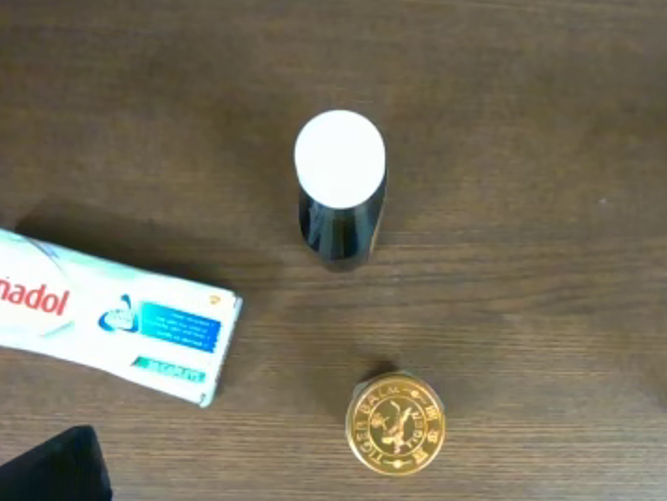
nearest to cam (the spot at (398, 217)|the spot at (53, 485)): the spot at (53, 485)
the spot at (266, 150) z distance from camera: 32 cm
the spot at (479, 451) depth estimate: 29 cm
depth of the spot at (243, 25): 33 cm
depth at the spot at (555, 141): 31 cm
